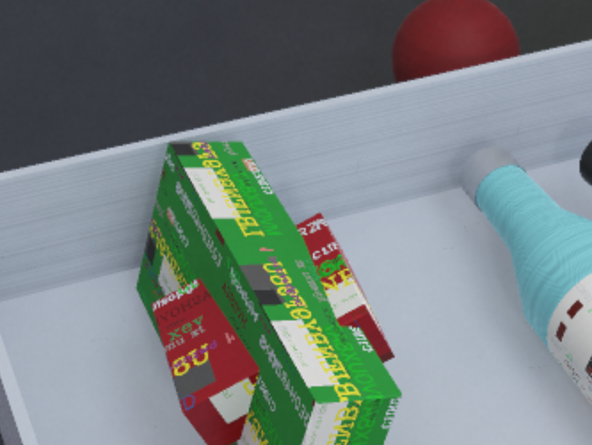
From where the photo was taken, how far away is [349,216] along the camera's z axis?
0.754 metres

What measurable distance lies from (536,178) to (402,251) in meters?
0.097

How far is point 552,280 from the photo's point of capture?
25.20 inches

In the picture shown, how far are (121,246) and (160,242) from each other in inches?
2.06

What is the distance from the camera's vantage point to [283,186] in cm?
72.6

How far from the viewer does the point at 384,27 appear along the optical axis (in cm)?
90.9

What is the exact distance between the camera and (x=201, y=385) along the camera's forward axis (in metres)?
0.574

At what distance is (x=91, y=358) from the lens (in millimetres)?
670

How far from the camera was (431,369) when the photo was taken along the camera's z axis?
665 millimetres

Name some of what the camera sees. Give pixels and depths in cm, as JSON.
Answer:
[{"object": "box", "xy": [292, 344], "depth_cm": 54.8}]

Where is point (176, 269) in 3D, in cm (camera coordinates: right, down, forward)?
(-5.4, 2.1, 64.5)

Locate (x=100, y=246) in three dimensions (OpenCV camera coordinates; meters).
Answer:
(-0.096, 0.012, 0.704)

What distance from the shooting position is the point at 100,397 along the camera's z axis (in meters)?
0.650
